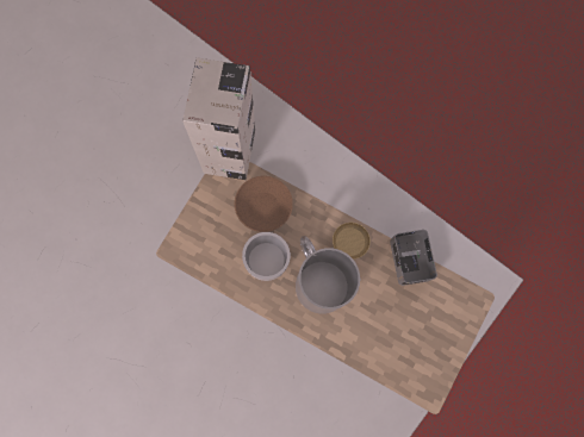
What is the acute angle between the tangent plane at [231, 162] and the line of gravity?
0°
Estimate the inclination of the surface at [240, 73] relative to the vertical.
90°
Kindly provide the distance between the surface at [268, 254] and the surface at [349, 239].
6 in
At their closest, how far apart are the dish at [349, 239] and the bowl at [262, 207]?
3 in
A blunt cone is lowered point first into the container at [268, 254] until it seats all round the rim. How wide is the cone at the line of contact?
3 in
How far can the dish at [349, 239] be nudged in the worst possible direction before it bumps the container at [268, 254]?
3 in
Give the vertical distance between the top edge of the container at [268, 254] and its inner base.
2 in
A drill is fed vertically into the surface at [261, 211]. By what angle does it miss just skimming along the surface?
90°
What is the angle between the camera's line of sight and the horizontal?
75°
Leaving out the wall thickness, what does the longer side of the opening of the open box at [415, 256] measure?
3 in
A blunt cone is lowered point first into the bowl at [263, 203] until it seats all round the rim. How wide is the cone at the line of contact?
4 in
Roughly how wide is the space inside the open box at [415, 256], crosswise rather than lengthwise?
2 in
